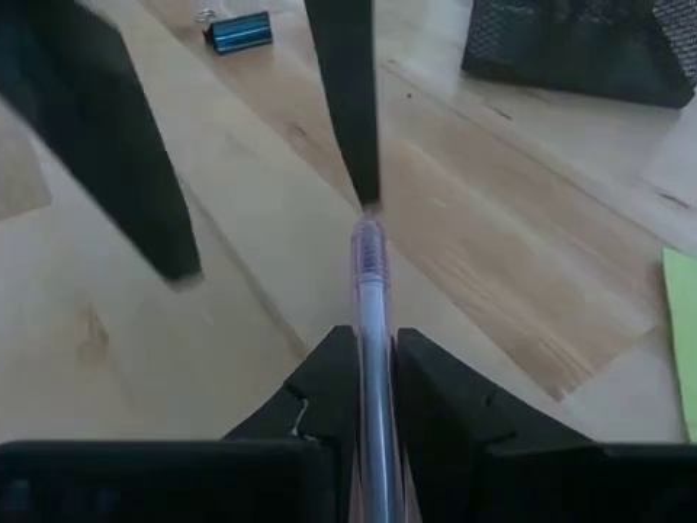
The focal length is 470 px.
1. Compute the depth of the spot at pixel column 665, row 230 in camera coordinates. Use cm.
About 16.6 cm.
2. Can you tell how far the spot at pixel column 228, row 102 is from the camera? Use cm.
The spot at pixel column 228, row 102 sits about 21.3 cm away.
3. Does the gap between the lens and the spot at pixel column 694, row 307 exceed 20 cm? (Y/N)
N
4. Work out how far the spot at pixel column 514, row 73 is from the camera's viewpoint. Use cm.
Looks like 23.2 cm.
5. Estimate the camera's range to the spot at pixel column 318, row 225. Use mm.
The camera is 160 mm from the spot at pixel column 318, row 225.
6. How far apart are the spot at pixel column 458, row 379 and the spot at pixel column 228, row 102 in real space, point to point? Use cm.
Roughly 17.8 cm in a straight line.
